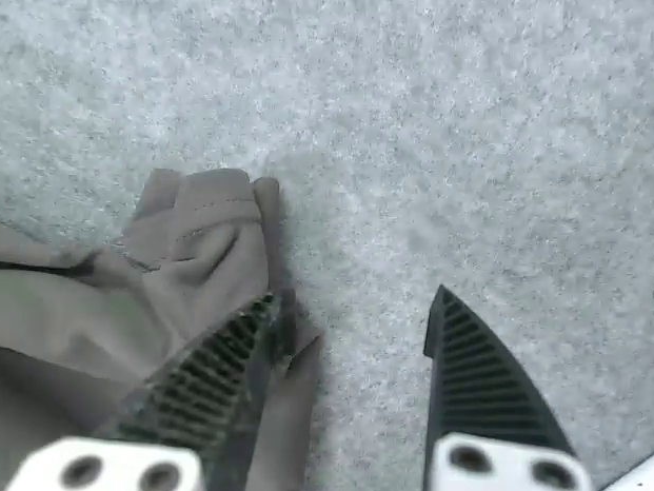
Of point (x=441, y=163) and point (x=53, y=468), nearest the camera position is point (x=53, y=468).
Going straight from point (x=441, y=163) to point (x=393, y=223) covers 1 inch.
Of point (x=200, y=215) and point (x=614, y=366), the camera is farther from point (x=614, y=366).
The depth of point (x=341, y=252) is 7 inches.
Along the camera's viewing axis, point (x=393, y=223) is 7 inches out.
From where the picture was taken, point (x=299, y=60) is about 7 inches away.
